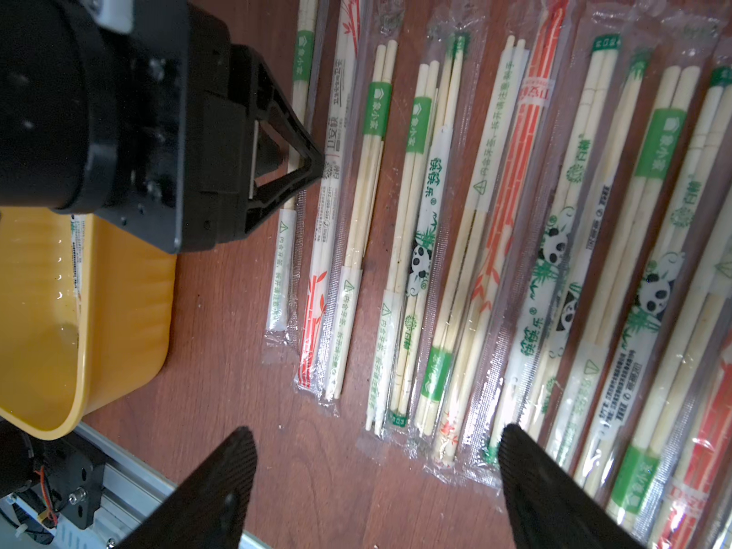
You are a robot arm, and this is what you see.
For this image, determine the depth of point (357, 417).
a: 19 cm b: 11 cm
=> a
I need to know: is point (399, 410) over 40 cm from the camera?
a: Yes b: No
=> b
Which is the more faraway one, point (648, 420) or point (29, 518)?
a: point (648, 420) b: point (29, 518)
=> b
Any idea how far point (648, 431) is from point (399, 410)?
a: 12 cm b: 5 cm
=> a
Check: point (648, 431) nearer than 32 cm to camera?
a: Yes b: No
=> a
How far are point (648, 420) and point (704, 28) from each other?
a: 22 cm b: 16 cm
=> b
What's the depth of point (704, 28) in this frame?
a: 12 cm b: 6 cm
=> a
